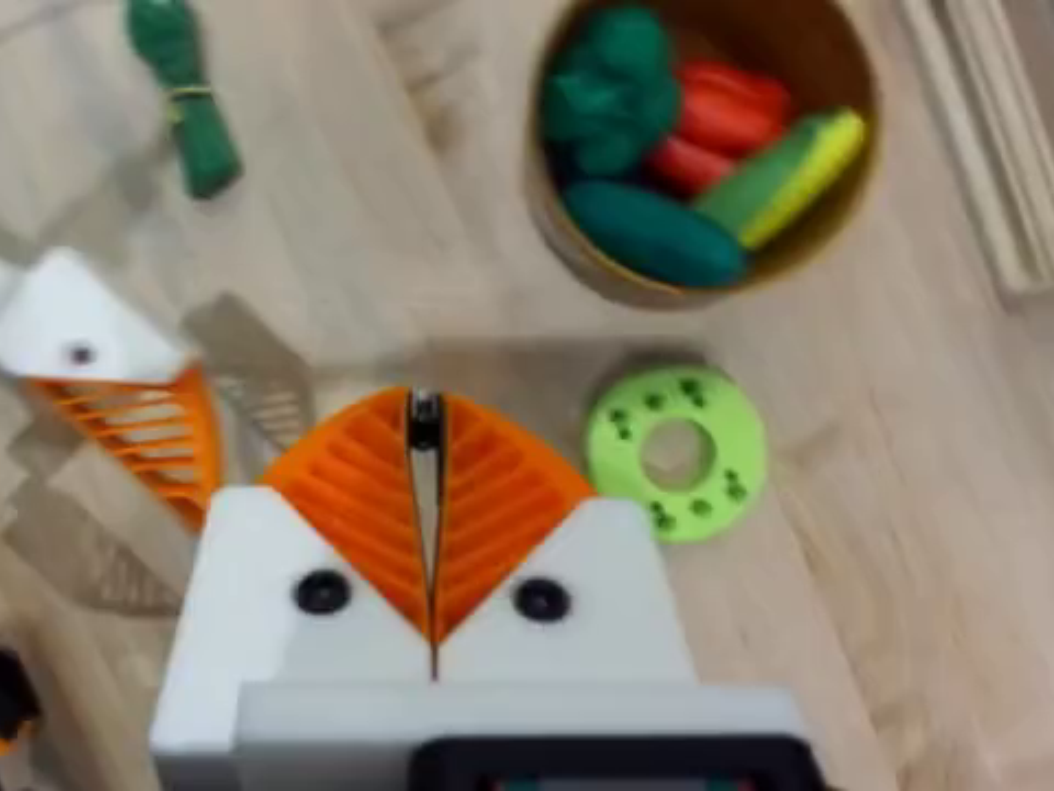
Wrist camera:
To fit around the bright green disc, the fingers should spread 88 millimeters.
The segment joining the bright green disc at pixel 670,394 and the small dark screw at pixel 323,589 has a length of 291 millimeters.
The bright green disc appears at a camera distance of 397 millimeters.
